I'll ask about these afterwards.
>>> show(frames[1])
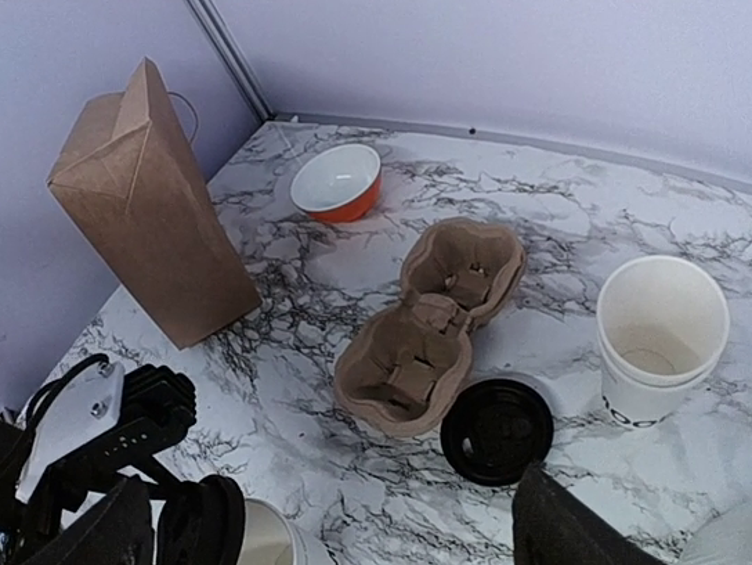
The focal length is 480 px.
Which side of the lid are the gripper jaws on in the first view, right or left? Right.
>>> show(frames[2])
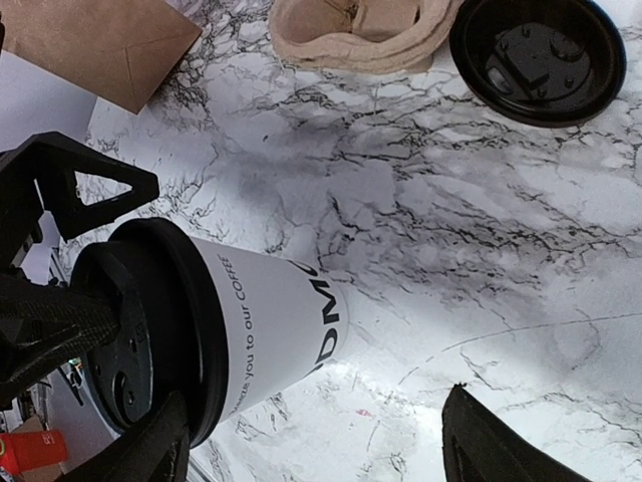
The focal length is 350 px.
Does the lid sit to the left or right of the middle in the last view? Right.
